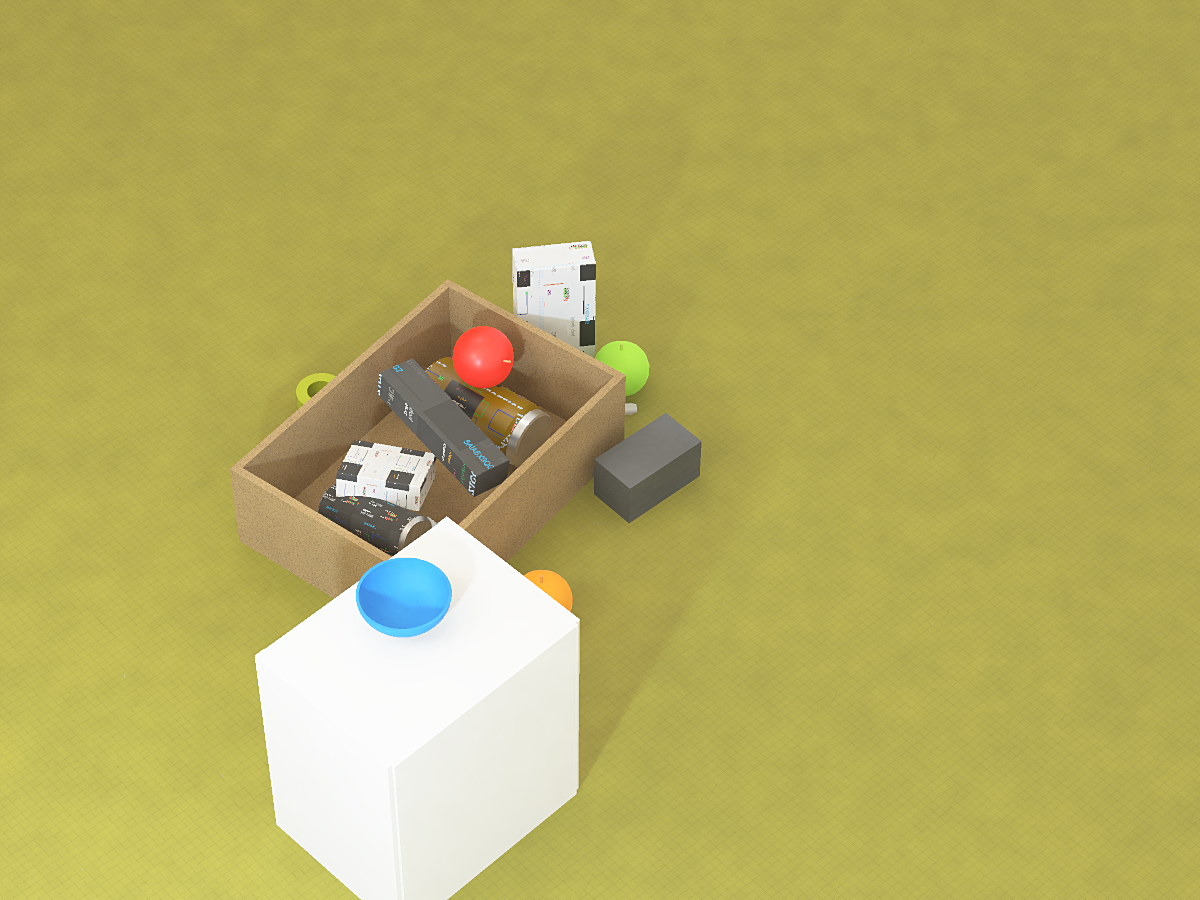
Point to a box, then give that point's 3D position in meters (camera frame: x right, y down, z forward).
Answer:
(557,291), at (-0.049, -0.183, 3.200)

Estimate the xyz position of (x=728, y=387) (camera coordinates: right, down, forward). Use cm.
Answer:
(15.3, -7.5, 329.6)

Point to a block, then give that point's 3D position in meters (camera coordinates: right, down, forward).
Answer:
[647,467], at (0.054, 0.020, 3.126)

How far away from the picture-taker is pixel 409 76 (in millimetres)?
3683

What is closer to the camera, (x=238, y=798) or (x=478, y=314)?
(x=238, y=798)

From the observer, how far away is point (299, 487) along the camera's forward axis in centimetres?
316.1

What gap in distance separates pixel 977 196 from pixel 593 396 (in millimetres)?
695

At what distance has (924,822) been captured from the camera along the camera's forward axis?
2870 mm

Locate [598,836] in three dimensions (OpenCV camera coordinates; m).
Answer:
(-0.002, 0.399, 2.854)

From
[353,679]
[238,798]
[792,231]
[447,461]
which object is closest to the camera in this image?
[353,679]

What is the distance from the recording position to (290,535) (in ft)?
9.98

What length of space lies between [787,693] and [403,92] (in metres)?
1.10

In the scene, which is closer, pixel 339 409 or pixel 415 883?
pixel 415 883

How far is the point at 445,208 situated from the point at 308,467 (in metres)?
0.50

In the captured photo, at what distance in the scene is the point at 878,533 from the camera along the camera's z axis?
3141mm

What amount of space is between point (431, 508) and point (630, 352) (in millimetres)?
306

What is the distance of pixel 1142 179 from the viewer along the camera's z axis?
355.9cm

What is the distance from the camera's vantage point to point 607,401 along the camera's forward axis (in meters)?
3.13

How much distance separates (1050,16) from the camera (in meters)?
3.79
